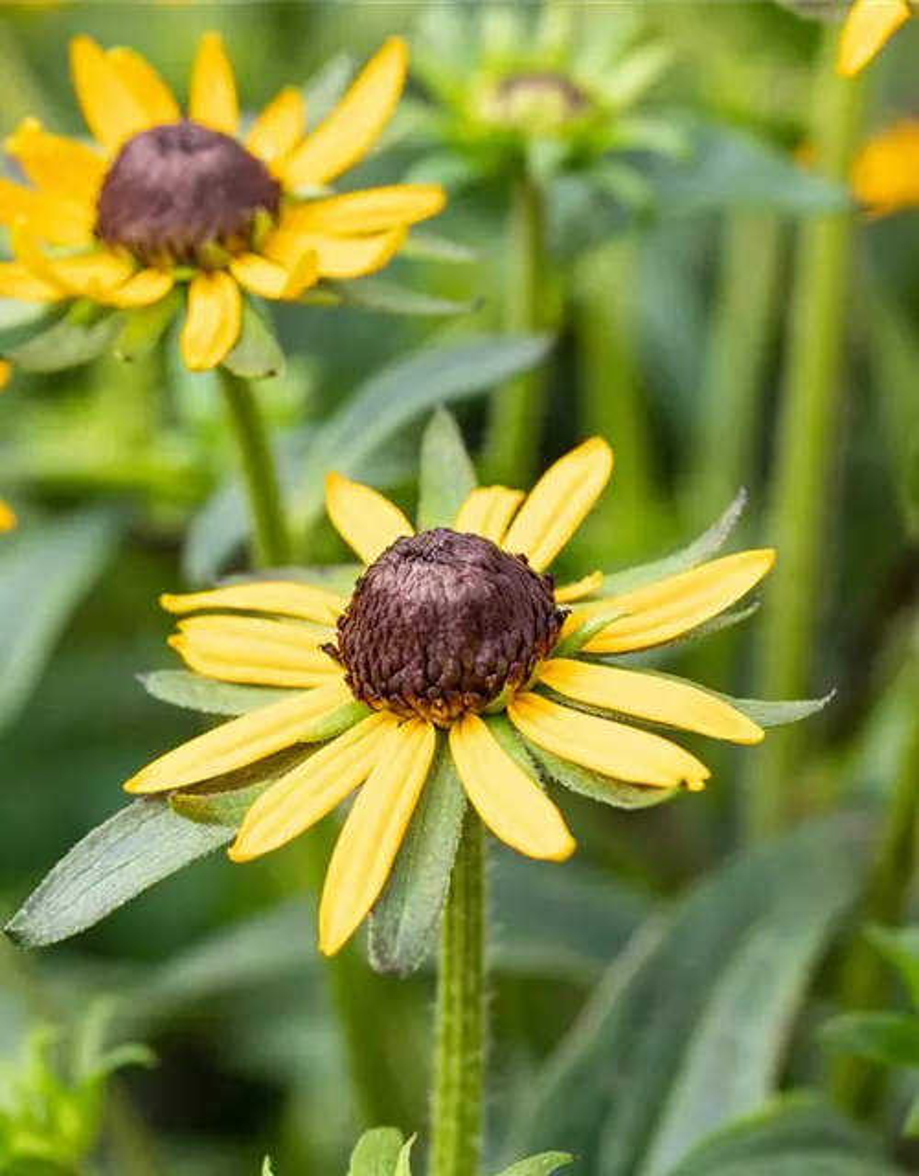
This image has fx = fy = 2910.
Check if the spot at pixel (794, 614) is closer to camera than the dark purple-brown disc located at (445, 627). Answer yes or no.
No.

Check if the black-eyed susan flower located at (447, 680) is closer to camera than the spot at pixel (136, 520). Answer yes or no.
Yes.

Check if the yellow ray floret located at (374, 831) is closer to camera than the green stem located at (805, 447). Answer yes or no.
Yes.

Check if the spot at pixel (671, 451) is closer to camera than the spot at pixel (475, 621). Answer yes or no.
No.

For this image, determine the depth of the green leaf located at (419, 875). No need to be exact.
24 centimetres.

